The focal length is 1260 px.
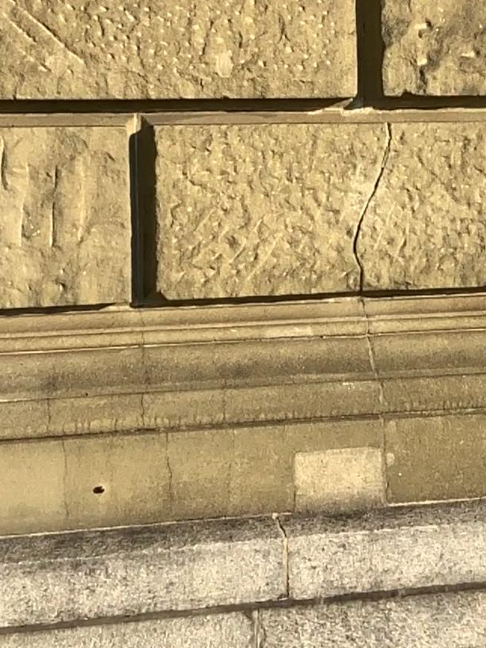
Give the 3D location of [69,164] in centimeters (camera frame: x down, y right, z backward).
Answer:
(-39, -43, -311)

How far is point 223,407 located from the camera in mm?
3192

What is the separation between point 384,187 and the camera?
3.24m

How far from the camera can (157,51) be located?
10.1 ft

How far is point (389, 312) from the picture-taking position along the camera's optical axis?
3315 millimetres

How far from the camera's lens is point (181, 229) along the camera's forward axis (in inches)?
125

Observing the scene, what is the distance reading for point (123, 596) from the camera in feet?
9.94

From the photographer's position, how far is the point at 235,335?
326 centimetres

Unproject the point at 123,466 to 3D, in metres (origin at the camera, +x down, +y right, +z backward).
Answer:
(0.34, -0.29, -3.13)

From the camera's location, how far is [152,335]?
3.23 m

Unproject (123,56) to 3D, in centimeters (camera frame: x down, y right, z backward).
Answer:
(-66, -30, -308)

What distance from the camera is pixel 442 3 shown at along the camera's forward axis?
3.18 meters
